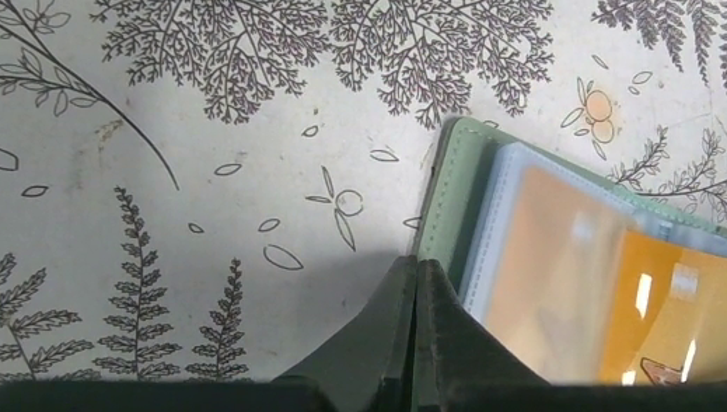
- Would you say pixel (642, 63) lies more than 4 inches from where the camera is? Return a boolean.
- True
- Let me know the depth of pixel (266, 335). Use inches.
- ~5.5 inches.
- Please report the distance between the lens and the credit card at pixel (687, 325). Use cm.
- ~16.9 centimetres.
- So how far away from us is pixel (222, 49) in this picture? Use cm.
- ~13.9 centimetres.
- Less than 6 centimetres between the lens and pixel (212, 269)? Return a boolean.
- False
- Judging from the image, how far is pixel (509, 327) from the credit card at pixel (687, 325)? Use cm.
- ~6.0 centimetres.
